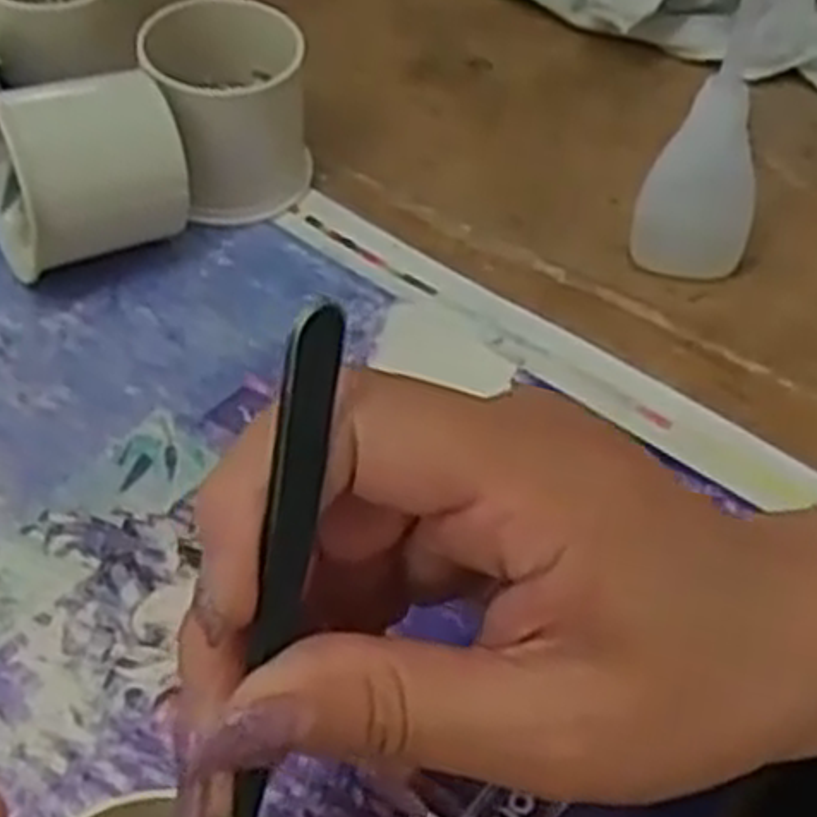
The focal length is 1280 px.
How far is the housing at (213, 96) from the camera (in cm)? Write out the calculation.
Edges: (223, 0), (223, 225)
Actual span ≈ 7.3 cm
Apparent span = 225 - 0 = 225 px
Distance = focal length * actual span / apparent span = 1280 * 7.3 / 225 = 41.5 cm
